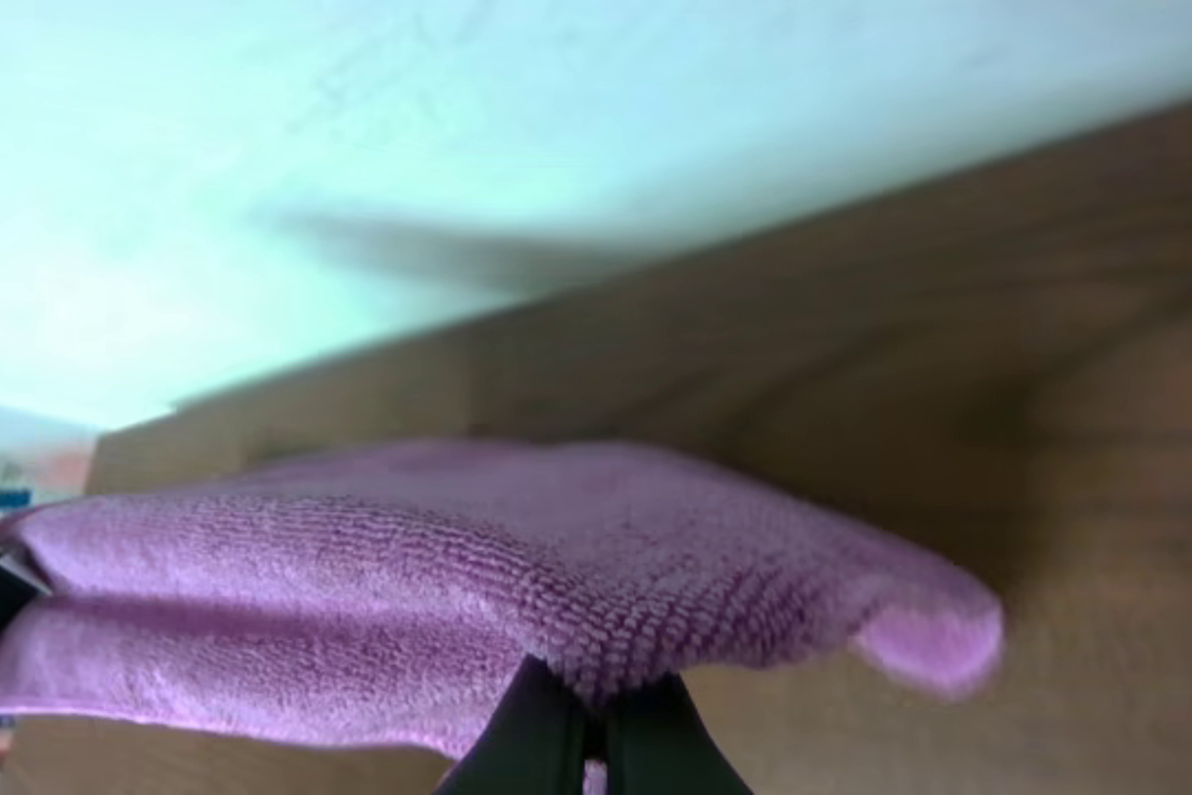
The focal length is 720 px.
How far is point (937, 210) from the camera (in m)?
0.293
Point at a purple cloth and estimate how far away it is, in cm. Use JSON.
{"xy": [314, 599], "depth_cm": 14.4}
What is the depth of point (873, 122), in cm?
29.5
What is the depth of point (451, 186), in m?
0.371
